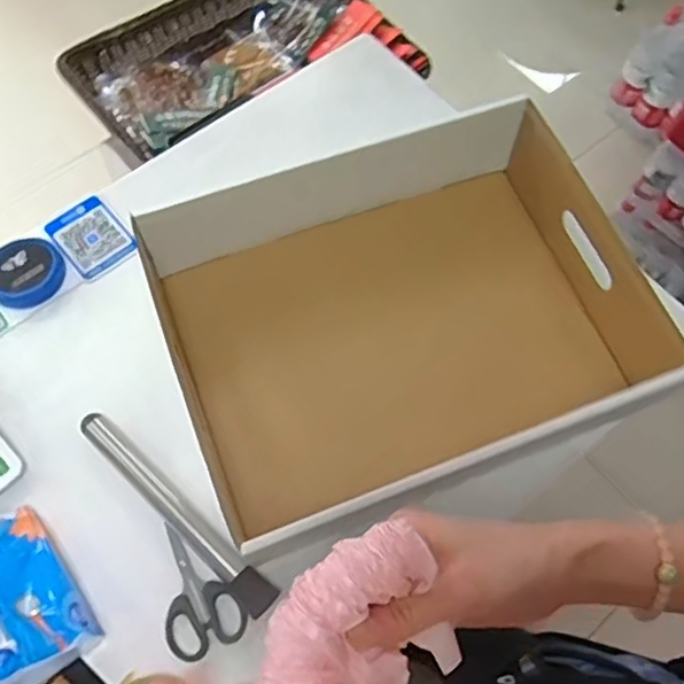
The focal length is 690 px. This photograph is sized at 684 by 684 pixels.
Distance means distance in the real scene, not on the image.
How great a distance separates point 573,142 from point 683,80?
789 millimetres

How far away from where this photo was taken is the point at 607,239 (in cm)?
64.3

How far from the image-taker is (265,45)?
1003mm

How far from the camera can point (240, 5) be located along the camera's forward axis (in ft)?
3.362

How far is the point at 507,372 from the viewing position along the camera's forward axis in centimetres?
71.2

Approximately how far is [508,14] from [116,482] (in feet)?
6.483

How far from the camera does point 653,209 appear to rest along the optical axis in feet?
4.484

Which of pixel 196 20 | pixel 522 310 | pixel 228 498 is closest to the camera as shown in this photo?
pixel 228 498

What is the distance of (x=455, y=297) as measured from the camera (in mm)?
725

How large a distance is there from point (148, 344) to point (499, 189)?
1.351 feet

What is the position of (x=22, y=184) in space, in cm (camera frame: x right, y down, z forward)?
(-96.7, -47.7, 208.2)

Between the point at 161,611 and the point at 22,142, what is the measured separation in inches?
73.31

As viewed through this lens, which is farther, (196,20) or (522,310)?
(196,20)

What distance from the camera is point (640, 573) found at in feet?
1.150

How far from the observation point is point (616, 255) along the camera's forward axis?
2.093 feet

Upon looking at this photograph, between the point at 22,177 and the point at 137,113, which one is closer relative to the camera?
the point at 137,113

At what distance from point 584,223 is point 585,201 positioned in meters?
0.021

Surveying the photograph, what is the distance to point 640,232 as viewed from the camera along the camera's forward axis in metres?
1.457

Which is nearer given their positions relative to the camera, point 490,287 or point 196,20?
point 490,287

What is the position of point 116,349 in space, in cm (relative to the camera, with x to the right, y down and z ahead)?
(-22.2, 0.7, 67.6)

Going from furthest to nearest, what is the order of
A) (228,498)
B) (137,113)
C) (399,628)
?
1. (137,113)
2. (228,498)
3. (399,628)

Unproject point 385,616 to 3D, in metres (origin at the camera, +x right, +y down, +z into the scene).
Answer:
(0.020, 0.130, 0.326)

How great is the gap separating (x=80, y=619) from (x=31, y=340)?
0.899 ft
